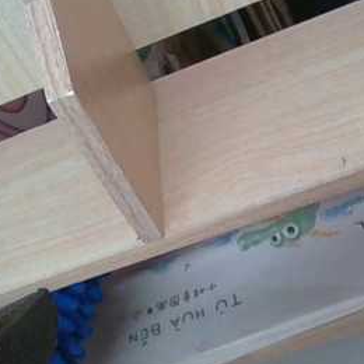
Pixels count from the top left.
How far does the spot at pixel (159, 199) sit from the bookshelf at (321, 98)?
approx. 102 mm
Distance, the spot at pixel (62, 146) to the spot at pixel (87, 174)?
approx. 43 mm
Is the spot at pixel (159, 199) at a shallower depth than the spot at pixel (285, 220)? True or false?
true
